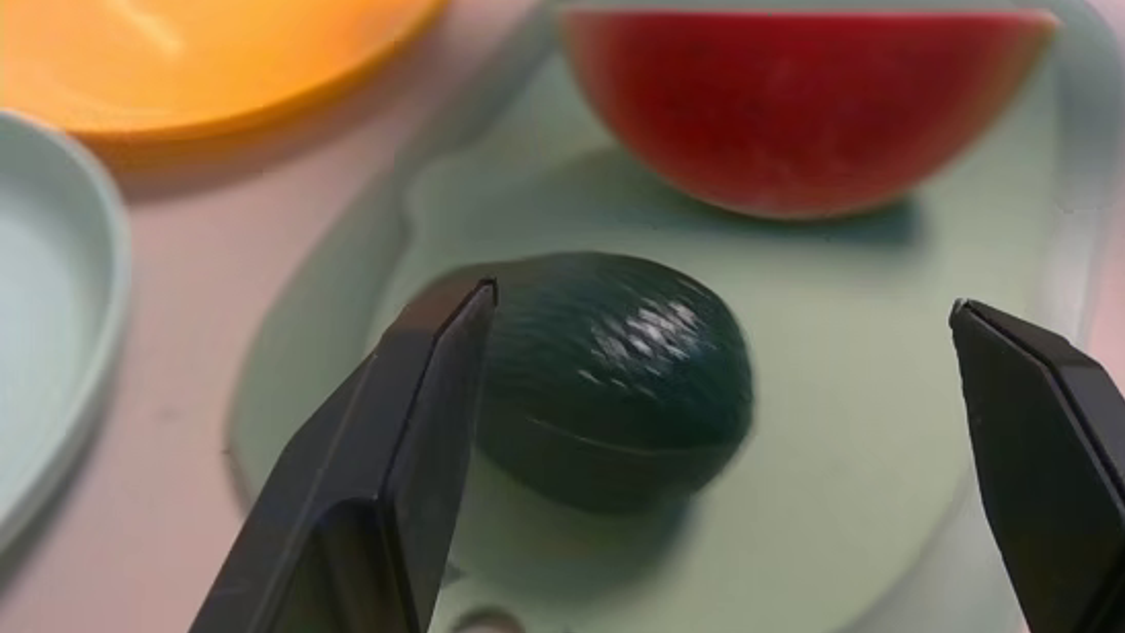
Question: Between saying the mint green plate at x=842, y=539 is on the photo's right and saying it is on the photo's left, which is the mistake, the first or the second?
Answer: the second

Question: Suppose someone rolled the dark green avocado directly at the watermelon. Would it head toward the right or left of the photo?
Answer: right

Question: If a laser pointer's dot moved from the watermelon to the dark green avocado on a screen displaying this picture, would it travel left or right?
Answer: left

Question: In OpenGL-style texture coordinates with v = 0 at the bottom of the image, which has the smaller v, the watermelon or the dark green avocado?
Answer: the dark green avocado

